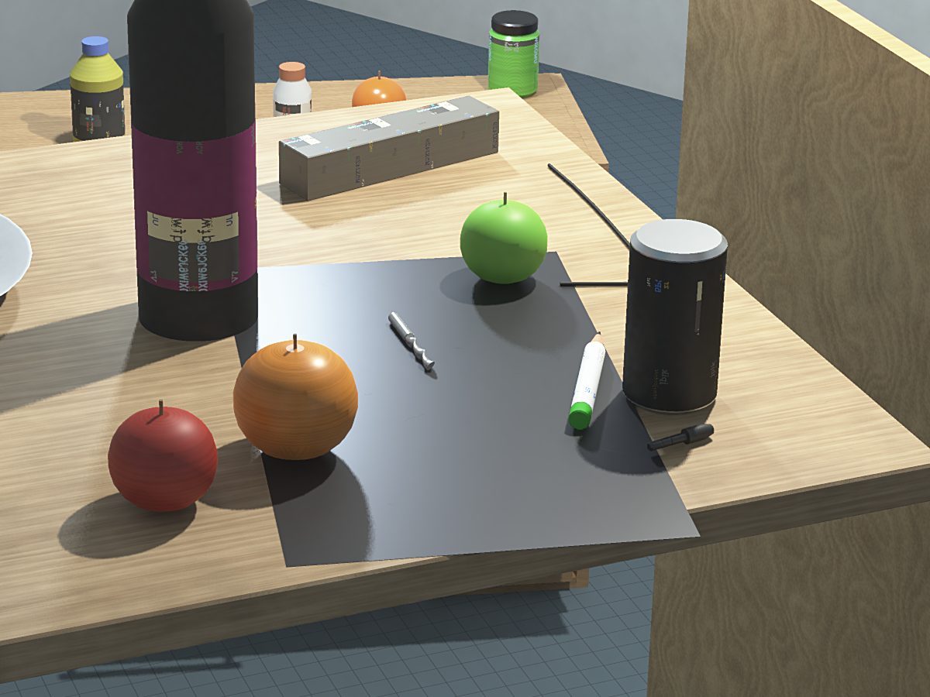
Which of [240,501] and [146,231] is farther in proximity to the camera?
[146,231]

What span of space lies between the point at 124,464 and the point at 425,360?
294mm

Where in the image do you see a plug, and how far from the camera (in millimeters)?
[683,437], 1765 millimeters

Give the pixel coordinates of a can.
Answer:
(674,316)

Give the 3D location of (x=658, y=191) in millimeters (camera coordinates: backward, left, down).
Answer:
(-4475, -329, -267)

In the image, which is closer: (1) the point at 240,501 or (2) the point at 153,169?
(1) the point at 240,501

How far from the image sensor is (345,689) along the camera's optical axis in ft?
10.17

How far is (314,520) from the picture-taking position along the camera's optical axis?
1.67 meters

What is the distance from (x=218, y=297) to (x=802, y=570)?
73.3 cm

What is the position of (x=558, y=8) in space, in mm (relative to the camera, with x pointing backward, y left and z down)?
(-4964, -176, -642)

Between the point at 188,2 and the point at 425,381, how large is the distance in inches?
12.20

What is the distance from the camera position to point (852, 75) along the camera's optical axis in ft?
7.10

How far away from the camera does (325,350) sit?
1725mm

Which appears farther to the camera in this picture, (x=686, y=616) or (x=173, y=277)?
(x=686, y=616)

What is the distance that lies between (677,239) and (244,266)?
0.32 m

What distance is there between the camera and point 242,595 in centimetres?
158.8

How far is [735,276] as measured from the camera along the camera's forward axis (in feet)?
7.94

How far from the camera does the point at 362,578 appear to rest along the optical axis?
63.58 inches

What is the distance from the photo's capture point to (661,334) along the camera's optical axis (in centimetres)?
177.9
